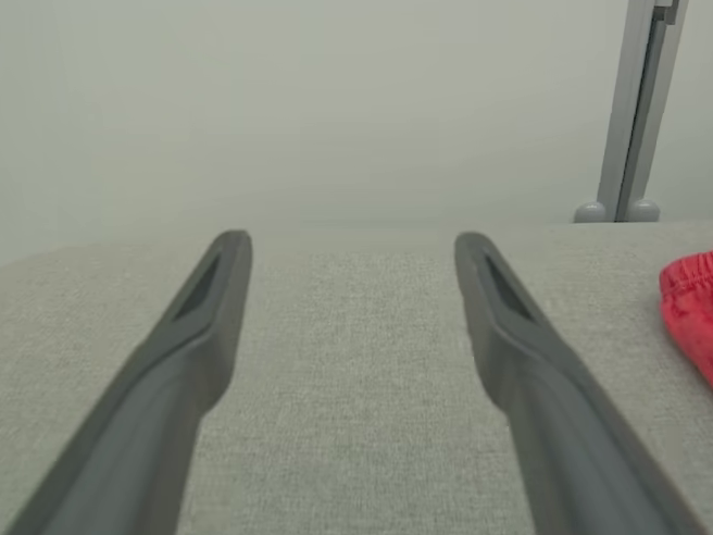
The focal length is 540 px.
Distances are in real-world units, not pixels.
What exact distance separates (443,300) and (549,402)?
267 millimetres

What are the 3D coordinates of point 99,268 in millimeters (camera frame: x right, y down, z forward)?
(-204, 0, 426)

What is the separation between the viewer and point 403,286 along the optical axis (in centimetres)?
35.4

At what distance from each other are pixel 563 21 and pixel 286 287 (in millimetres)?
464

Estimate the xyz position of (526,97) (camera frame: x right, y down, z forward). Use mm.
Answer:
(210, -208, 629)

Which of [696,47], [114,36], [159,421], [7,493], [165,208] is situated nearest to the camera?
[159,421]

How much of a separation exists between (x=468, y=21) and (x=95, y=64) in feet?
1.55

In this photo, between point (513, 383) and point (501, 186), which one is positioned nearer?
point (513, 383)

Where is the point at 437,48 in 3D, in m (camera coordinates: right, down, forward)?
(0.097, -0.261, 0.607)

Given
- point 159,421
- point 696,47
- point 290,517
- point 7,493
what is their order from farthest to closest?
1. point 696,47
2. point 7,493
3. point 290,517
4. point 159,421

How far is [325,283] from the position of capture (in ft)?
1.20

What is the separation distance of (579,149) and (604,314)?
1.369 feet

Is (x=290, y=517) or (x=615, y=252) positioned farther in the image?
(x=615, y=252)

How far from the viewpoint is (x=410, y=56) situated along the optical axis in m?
0.61

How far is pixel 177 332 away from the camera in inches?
3.16

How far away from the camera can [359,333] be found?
0.32m

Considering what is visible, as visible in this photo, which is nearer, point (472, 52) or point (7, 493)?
point (7, 493)

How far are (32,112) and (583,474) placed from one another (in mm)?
823

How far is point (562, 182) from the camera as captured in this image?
2.254 feet

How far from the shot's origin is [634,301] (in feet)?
1.05

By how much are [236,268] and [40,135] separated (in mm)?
773

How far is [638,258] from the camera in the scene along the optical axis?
366mm

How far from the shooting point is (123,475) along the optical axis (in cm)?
6.4
